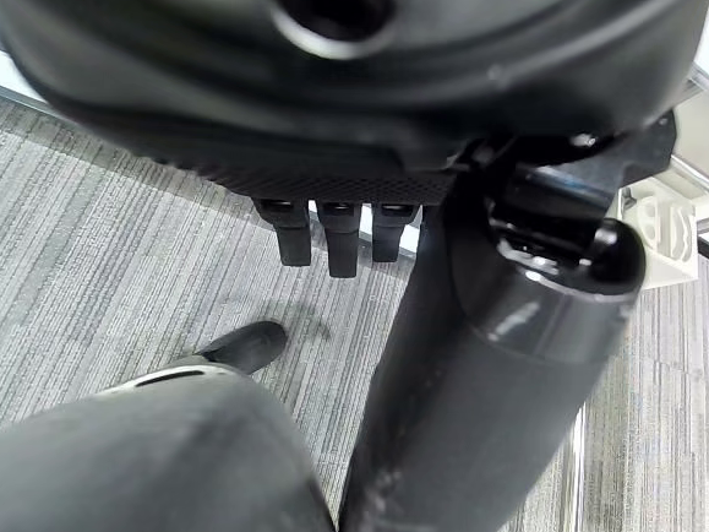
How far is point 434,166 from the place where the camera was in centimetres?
6.3

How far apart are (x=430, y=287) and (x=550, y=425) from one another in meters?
0.032

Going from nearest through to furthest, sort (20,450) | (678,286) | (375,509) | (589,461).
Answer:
(375,509)
(20,450)
(589,461)
(678,286)

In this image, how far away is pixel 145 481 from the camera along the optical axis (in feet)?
0.381

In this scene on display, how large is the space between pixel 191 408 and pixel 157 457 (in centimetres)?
3.5

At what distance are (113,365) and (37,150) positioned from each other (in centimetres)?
32.0

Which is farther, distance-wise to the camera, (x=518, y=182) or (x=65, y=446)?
(x=65, y=446)

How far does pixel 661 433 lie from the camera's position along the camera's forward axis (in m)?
0.832

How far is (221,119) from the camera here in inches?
2.18

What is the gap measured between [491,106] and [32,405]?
2.168ft

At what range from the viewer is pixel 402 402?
7.3cm

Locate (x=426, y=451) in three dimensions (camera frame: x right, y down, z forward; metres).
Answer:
(0.014, 0.036, 0.071)

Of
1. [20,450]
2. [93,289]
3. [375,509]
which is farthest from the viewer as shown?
[93,289]

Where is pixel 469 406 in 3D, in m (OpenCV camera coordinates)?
(0.020, 0.024, 0.062)

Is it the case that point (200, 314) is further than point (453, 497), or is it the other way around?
point (200, 314)

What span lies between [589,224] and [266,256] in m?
0.599

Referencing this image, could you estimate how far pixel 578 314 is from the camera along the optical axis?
5.2cm

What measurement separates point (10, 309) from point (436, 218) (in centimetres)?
64.9

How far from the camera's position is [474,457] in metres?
0.067

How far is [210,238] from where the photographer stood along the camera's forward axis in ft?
1.983

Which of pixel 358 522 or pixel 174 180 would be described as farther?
pixel 174 180

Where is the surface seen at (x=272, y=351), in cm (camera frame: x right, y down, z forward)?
(-12.2, 12.7, 56.6)

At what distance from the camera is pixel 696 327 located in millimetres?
949
